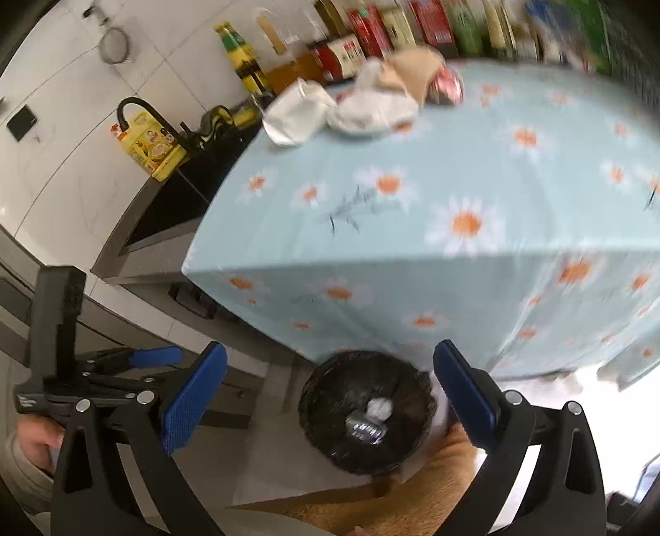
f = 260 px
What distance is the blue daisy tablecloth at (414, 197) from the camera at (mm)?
182
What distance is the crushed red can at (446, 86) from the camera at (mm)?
210
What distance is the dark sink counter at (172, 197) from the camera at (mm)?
636
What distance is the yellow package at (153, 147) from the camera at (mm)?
571
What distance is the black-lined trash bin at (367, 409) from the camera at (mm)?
513
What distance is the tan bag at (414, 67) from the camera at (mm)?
208
